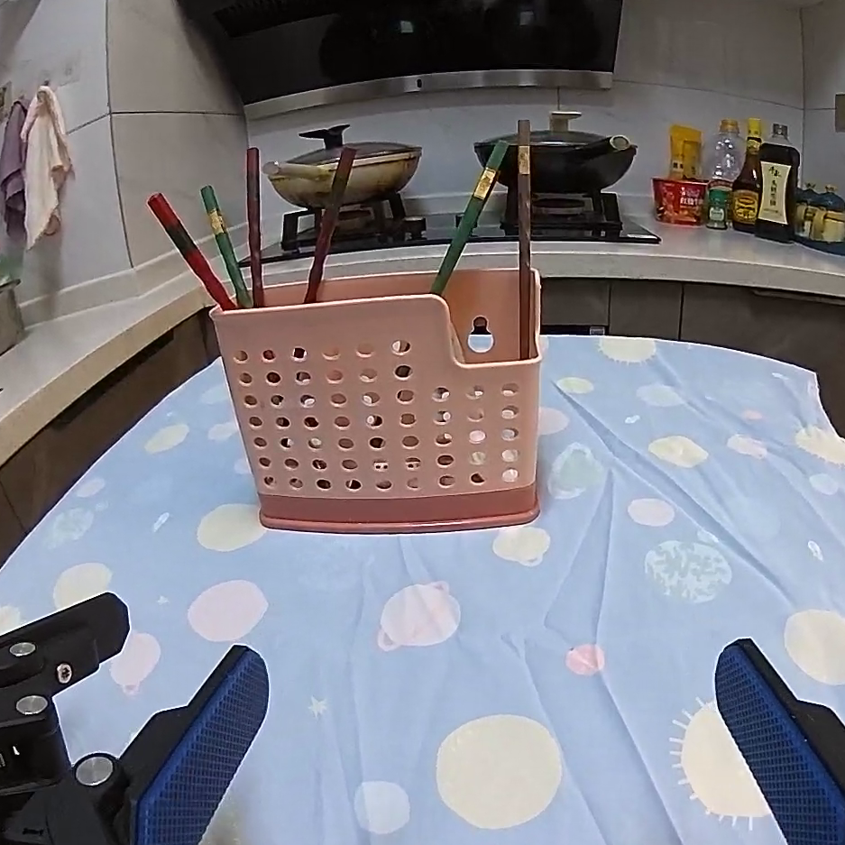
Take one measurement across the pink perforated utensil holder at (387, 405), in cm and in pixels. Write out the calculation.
True span ≈ 15.7 cm
Edge pixels: (371, 276), (389, 531)
Span in pixels = sqrt((389 - 371)^2 + (531 - 276)^2) = 256 px
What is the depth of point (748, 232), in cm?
106.1
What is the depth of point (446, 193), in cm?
122.5
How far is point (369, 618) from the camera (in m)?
0.281
